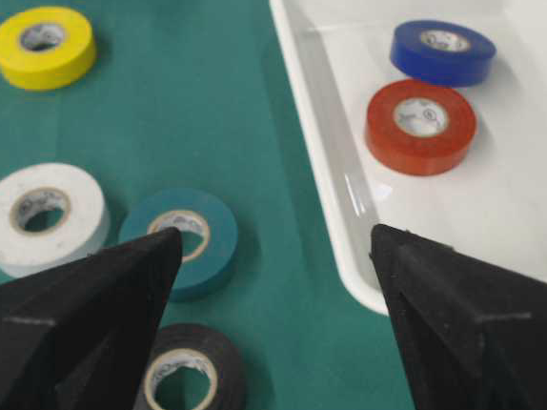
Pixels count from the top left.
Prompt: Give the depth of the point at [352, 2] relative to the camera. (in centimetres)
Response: 49.5

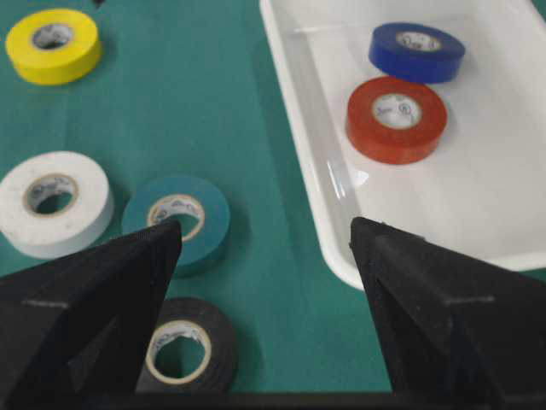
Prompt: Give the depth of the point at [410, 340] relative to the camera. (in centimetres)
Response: 12.3

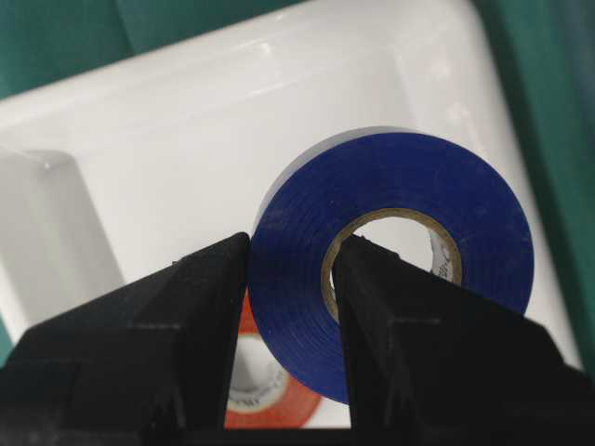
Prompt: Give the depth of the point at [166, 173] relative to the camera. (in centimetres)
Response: 27.9

